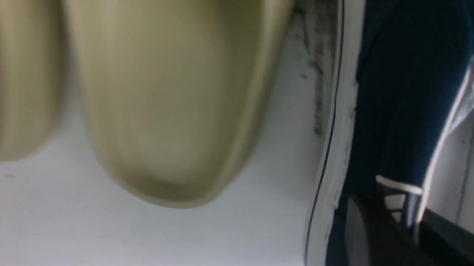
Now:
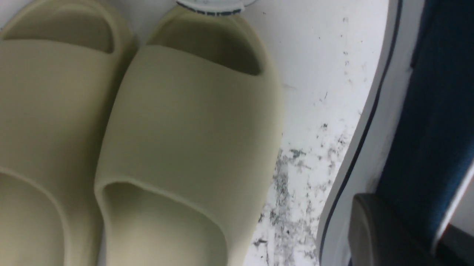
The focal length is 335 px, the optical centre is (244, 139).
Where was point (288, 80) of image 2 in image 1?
out of view
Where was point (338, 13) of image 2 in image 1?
out of view
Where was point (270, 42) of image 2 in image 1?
out of view
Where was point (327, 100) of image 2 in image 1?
out of view
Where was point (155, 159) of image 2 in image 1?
out of view
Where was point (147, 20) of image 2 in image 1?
out of view
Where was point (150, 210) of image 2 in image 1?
out of view
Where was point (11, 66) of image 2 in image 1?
out of view
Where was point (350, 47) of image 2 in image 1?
out of view
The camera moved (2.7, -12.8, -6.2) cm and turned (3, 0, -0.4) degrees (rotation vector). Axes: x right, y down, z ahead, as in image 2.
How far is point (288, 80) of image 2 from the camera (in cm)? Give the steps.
Same point in image 1: out of view, so can't triangulate
Depth ≈ 25.0 cm
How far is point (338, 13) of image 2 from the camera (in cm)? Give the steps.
Same point in image 1: out of view, so can't triangulate
Depth ≈ 24.4 cm
